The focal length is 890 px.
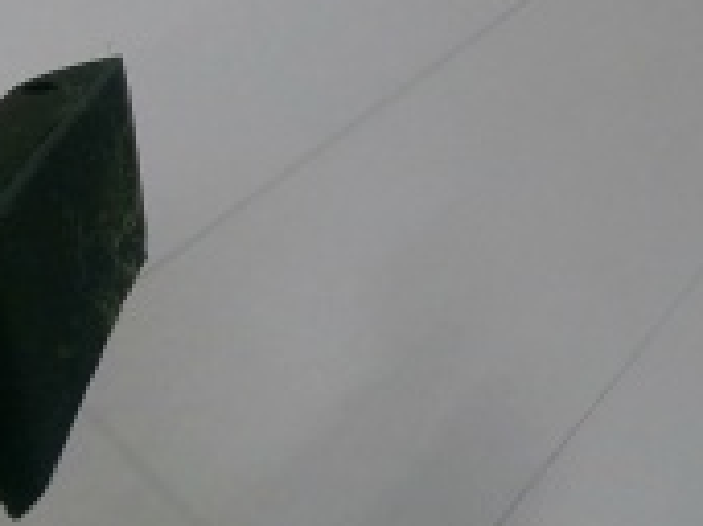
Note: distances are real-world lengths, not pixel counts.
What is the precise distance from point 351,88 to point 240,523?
12.1 centimetres

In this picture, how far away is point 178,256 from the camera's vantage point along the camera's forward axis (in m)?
0.201

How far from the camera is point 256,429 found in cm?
17.7

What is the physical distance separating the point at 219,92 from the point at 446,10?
7.6 centimetres

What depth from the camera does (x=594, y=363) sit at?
19.1 centimetres

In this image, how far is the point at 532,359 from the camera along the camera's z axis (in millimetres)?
190

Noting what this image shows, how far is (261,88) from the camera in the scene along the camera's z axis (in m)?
0.236

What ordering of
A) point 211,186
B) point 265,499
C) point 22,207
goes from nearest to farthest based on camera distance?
point 22,207, point 265,499, point 211,186

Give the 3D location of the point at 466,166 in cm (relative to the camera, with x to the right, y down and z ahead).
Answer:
(2.9, -2.5, 22.4)

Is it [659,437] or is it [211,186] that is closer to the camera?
[659,437]

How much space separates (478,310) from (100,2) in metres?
0.144

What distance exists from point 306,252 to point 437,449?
5.5cm

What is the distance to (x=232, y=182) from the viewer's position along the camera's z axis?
21.5 centimetres

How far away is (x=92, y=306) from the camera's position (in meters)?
0.097

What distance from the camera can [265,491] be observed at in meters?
0.170

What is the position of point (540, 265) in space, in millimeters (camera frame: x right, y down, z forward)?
(44, 0, 206)

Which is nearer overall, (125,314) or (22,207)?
(22,207)

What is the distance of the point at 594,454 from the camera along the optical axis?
178 millimetres

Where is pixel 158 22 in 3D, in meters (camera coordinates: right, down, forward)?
(-0.055, -0.069, 0.251)

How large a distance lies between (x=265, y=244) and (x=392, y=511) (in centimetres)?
6.8

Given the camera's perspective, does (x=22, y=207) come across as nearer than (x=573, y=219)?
Yes

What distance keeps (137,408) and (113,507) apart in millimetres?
20

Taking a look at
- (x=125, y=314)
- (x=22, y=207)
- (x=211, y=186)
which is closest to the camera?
(x=22, y=207)
